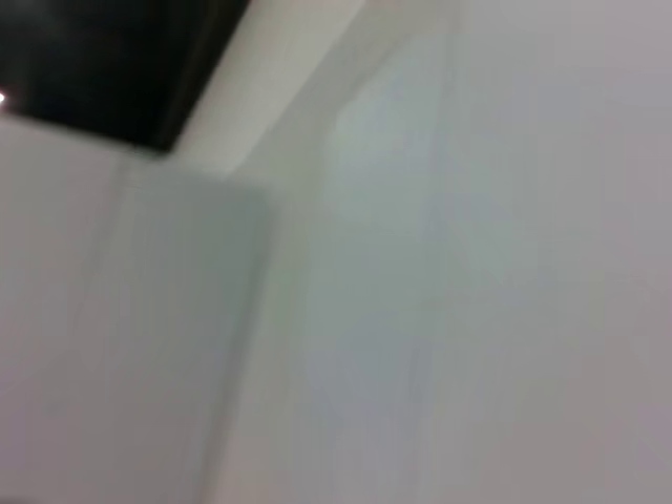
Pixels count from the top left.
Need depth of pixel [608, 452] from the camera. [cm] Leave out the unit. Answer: 46.6
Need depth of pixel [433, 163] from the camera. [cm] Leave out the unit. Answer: 77.8
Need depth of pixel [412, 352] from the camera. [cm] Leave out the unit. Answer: 73.0
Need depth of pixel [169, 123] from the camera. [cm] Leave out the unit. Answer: 303.9
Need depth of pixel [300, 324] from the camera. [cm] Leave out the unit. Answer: 107.3
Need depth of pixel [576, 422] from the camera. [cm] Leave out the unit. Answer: 49.8
